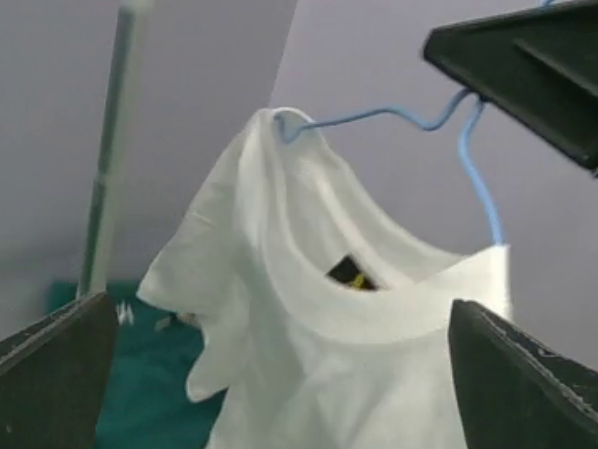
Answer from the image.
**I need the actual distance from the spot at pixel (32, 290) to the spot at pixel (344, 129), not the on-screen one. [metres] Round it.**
About 0.48m

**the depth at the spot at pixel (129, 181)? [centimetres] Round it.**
About 89cm

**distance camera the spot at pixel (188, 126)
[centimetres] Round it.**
About 92cm

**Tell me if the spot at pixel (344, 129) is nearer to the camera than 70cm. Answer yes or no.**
No

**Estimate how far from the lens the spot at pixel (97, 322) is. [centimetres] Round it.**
About 14cm

